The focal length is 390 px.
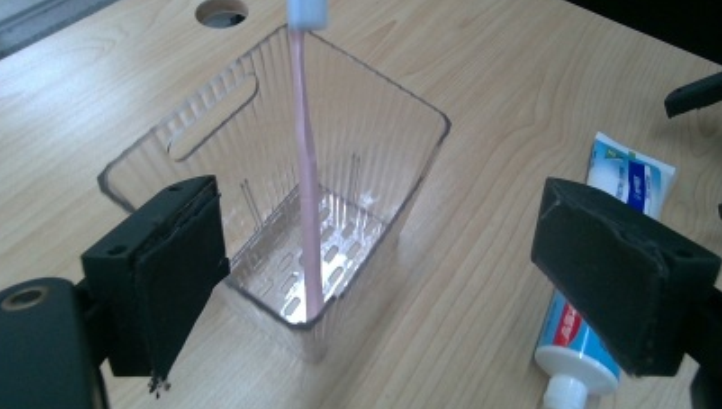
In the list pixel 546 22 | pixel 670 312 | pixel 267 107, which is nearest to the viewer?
pixel 670 312

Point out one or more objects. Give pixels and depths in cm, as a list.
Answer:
- container (397, 157): 20.4 cm

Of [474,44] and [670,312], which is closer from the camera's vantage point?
[670,312]

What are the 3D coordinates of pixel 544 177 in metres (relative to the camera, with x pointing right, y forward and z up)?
(0.135, 0.290, 0.020)

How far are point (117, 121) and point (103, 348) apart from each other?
0.276m

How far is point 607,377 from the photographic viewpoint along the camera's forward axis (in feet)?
0.614

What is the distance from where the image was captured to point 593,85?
1.136 feet

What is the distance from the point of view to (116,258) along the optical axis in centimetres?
6.3

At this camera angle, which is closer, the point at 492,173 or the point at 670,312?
the point at 670,312

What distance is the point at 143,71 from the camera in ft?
1.039

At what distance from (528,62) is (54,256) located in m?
0.394

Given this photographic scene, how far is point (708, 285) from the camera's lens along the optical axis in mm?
66

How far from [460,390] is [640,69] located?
340 millimetres

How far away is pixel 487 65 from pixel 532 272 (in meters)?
0.194

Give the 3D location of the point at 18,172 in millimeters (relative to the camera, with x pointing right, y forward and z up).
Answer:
(-233, 261, 22)

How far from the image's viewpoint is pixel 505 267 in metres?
0.251

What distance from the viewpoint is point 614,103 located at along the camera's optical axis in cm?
33.6

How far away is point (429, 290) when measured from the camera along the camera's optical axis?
23.9cm
